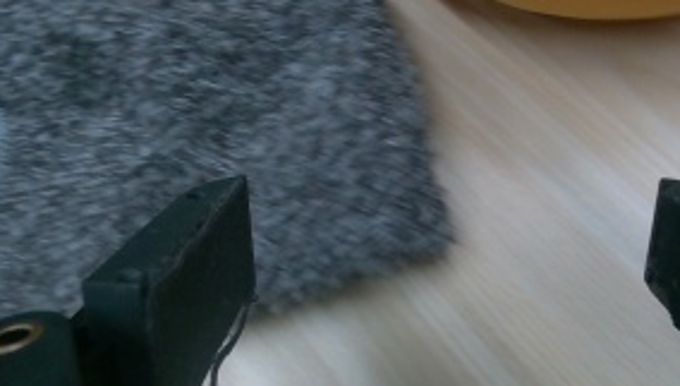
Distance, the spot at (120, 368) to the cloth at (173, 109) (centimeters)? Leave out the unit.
10.6
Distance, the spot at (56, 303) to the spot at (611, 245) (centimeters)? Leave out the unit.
15.4
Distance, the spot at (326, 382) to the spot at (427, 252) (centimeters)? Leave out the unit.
4.4
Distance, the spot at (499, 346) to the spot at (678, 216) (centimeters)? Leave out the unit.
7.0
